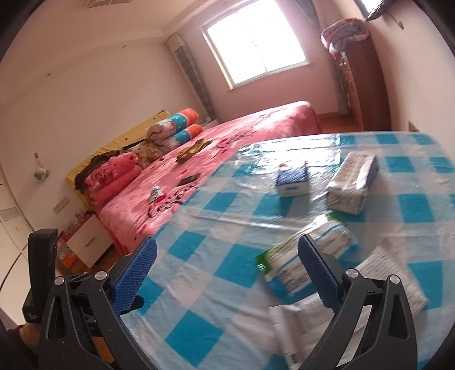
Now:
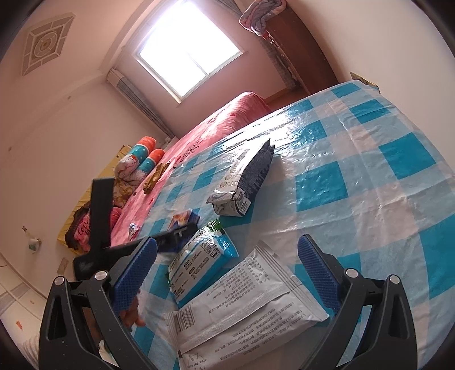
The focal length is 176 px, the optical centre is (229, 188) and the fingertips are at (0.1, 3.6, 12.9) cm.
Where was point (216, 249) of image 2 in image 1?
[350, 238]
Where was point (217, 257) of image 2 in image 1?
[348, 246]
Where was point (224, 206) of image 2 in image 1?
[343, 200]
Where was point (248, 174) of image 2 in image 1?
[368, 179]
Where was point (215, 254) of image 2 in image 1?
[348, 243]
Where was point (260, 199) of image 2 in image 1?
[371, 204]
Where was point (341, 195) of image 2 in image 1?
[430, 219]
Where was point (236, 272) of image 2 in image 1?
[373, 263]
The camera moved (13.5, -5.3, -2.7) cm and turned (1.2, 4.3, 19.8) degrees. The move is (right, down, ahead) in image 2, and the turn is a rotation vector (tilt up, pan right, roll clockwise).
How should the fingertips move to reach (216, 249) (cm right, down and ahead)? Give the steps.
Match in image 1: (350, 238)
Lens distortion: too large to triangulate
Depth by eye ≈ 17.4 cm
Right of the camera ≈ -1.3 cm
Down from the camera ≈ 6.3 cm
Offset = (right, down, depth) − fingertips = (-1.3, 6.3, 17.4) − (0.1, 3.6, 12.9) = (-1.4, 2.7, 4.5) cm
If I closed now, would that point be between the fingertips? no
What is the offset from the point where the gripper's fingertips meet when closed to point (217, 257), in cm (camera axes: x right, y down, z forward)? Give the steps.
Match in image 1: (348, 246)
Lens distortion: too large to triangulate
Depth by eye ≈ 17.1 cm
Right of the camera ≈ -1.2 cm
Down from the camera ≈ 7.1 cm
Offset = (right, down, depth) − fingertips = (-1.2, 7.1, 17.1) − (0.1, 3.6, 12.9) = (-1.3, 3.5, 4.2) cm
If I closed now, would that point be between the fingertips? no
